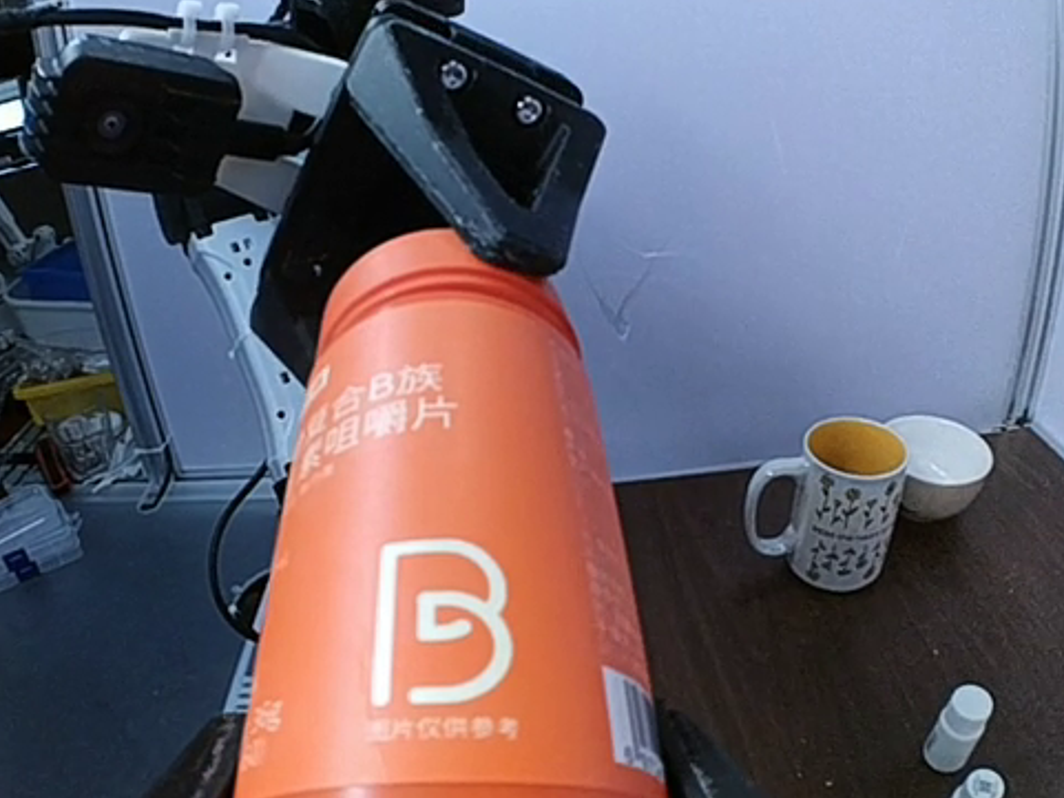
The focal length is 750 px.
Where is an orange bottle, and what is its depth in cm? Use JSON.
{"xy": [452, 719], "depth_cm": 6.6}
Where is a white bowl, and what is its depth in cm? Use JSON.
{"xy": [947, 456], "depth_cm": 59.3}
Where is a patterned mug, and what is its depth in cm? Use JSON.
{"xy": [839, 476], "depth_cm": 49.0}
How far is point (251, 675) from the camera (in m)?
0.534
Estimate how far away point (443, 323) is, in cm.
11.4
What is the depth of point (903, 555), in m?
0.550
